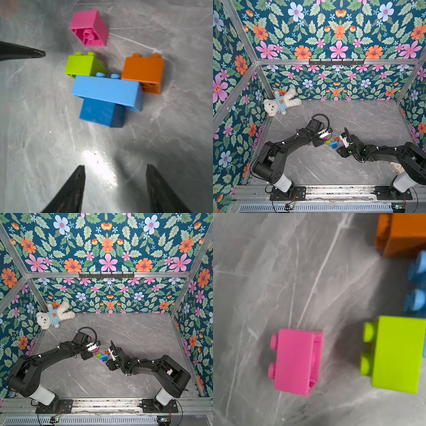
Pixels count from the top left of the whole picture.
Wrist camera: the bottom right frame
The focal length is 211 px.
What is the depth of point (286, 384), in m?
0.114
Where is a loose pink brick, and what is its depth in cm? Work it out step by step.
Location: (297, 360)
Opposite edges: (292, 393), (298, 330)
Size in pixels = √((298 − 292)² + (393 − 330)²) = 63 px
Physical size ≈ 3.2 cm
Distance from the camera = focal length × physical size ÷ size in pixels = 211 × 3.2 ÷ 63 = 10.7 cm
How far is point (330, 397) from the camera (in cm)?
13.8
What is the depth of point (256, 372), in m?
0.154
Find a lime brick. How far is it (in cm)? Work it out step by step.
Location: (395, 354)
Opposite edges: (386, 389), (397, 316)
Size in pixels = √((397 − 386)² + (389 − 316)²) = 74 px
Physical size ≈ 3.2 cm
Distance from the camera = focal length × physical size ÷ size in pixels = 211 × 3.2 ÷ 74 = 9.1 cm
